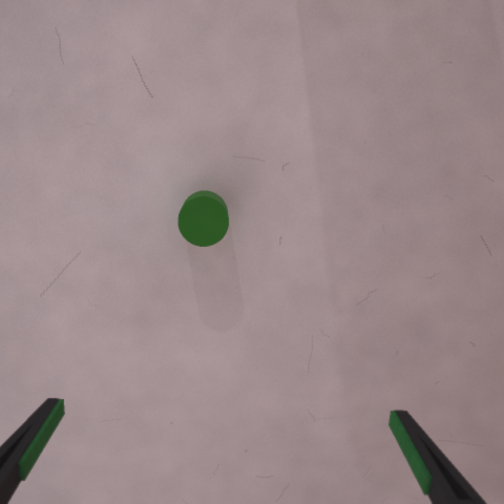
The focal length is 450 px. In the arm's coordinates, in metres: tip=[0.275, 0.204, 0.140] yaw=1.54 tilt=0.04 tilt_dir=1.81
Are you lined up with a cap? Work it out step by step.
Cap: pixel (204, 218)
Spot straight below the gripper: (222, 292)
Offset right in the image ≈ -0.009 m
Offset up in the image ≈ 0.036 m
Image right, in the arm's axes = (cos(yaw), sin(yaw)) = (cos(1.54), sin(1.54)) = (0.031, 1.000)
Image up, in the arm's axes = (-sin(yaw), cos(yaw)) = (-1.000, 0.031)
Move = offset right · image right + offset up · image up = -0.009 · (0.031, 1.000) + 0.036 · (-1.000, 0.031) = (-0.036, -0.008) m
Target = tip + move = (0.275, 0.204) + (-0.036, -0.008) = (0.239, 0.196) m
Length of the move = √((-0.036)² + (-0.008)²) = 0.037 m
Lined up (within 0.02 m)? 0.037 ≥ 0.02, so no
